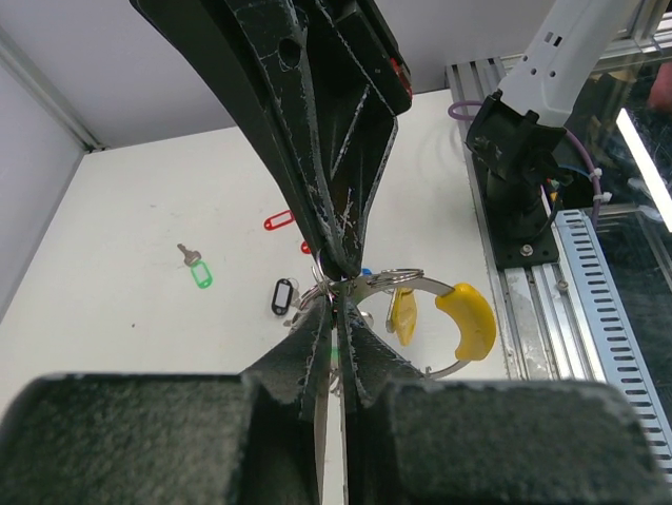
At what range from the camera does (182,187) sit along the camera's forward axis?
68.7 centimetres

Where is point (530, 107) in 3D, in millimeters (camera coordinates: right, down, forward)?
(186, -139, 393)

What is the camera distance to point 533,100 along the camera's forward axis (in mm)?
390

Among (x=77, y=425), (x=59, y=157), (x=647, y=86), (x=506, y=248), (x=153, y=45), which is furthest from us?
(x=59, y=157)

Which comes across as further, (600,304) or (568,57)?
(600,304)

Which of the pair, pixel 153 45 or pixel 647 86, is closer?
pixel 647 86

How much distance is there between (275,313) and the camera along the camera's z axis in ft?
1.692

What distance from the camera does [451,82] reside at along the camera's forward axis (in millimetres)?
683

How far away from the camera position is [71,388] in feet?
0.111

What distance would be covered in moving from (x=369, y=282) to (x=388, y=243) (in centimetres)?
38.1

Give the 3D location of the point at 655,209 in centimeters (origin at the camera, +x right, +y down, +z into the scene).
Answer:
(37.4, -5.0, 47.8)

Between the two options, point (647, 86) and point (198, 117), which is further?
point (198, 117)

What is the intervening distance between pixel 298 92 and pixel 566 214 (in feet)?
1.531

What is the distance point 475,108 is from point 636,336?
1.291 ft

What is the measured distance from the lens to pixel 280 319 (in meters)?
0.510

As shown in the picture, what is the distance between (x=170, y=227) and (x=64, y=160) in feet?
1.119

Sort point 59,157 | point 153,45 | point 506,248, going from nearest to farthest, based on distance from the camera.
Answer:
point 506,248
point 153,45
point 59,157

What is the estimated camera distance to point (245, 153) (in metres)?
0.698

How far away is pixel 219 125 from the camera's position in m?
0.819

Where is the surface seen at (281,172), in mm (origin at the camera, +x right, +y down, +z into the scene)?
(-20, -29, 152)

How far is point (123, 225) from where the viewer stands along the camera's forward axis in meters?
0.671

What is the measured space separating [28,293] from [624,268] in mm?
818

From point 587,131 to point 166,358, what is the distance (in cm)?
63.6
